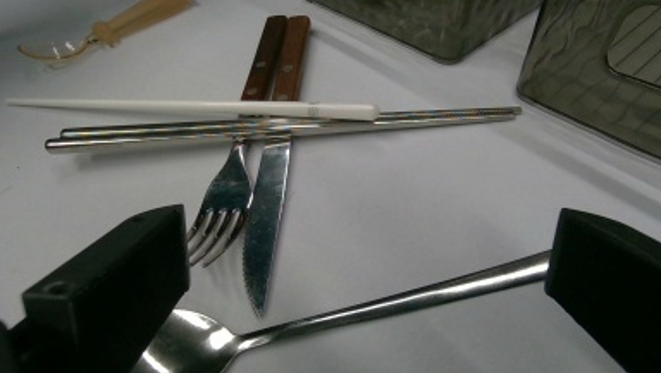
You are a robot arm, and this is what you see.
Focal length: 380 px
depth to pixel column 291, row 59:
22.6 cm.
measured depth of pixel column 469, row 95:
20.7 cm.
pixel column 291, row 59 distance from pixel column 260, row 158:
7.4 cm.
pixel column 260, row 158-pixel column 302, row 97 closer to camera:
Pixel column 260, row 158.
